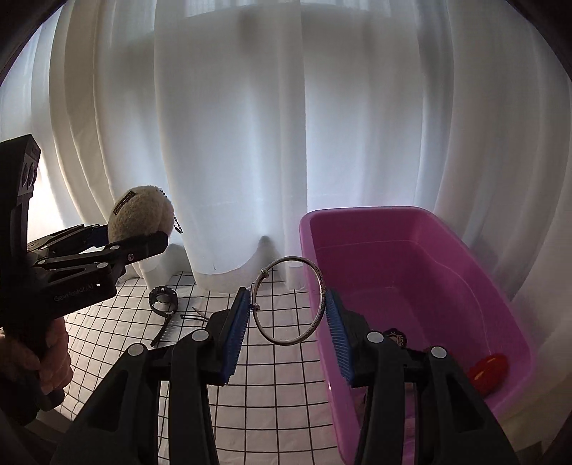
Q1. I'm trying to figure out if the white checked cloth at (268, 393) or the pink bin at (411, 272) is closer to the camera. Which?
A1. The white checked cloth

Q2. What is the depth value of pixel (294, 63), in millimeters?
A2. Around 222 mm

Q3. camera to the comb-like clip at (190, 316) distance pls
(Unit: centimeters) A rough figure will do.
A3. Around 41 cm

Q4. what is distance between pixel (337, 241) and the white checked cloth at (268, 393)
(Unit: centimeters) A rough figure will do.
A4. Around 28 cm

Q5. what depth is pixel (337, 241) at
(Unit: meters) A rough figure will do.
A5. Around 0.37 m

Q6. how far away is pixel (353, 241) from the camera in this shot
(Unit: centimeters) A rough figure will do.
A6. Around 38 cm

